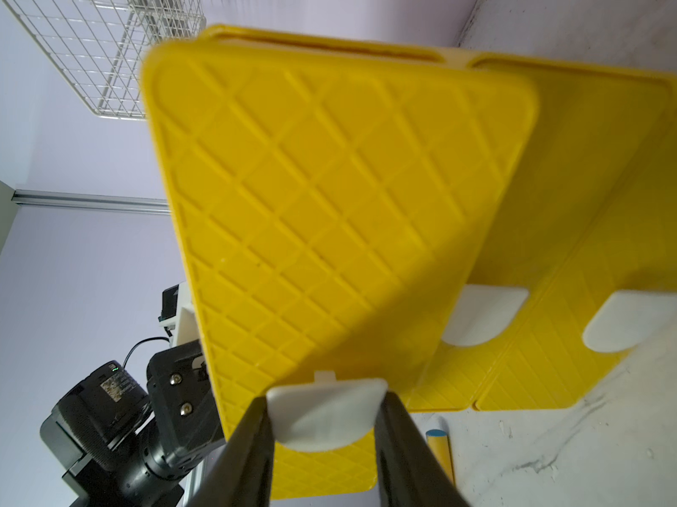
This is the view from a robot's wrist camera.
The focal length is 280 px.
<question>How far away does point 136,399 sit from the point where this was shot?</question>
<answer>Roughly 10.0 in</answer>
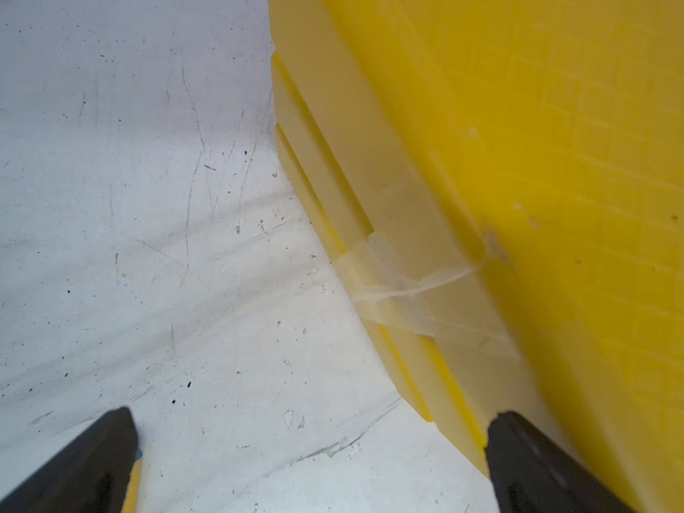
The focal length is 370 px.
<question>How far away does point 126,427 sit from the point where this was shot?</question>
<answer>Roughly 3.5 in</answer>
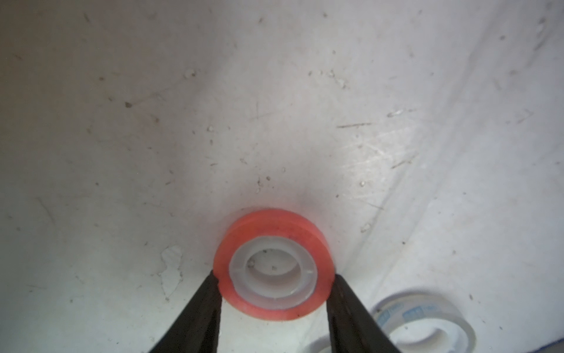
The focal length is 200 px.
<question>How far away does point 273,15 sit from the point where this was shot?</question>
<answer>Roughly 2.5 in</answer>
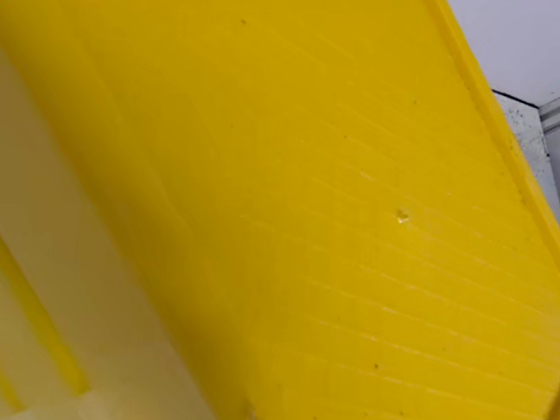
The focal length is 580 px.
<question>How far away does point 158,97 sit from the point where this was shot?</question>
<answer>Roughly 5.8 in</answer>
